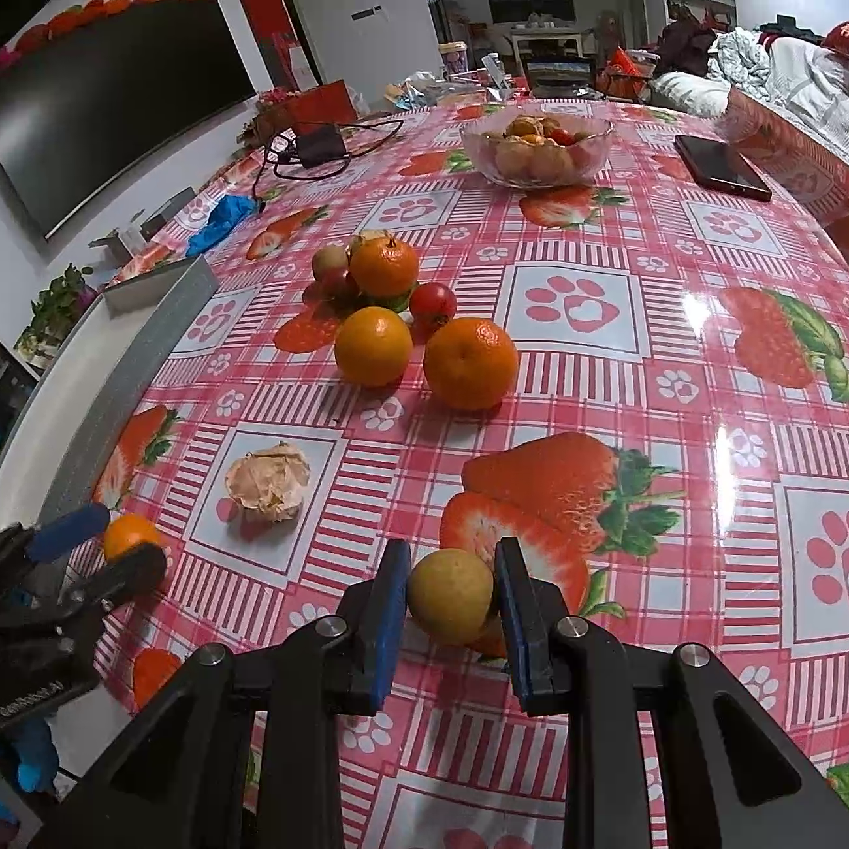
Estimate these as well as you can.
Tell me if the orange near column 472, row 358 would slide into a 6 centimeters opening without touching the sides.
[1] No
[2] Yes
2
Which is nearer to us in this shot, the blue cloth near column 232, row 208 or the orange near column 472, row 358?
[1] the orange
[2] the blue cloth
1
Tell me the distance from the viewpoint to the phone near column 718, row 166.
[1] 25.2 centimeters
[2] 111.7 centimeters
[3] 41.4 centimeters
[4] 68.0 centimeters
1
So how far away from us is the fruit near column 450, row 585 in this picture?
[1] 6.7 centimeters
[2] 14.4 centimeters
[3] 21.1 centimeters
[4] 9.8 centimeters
4
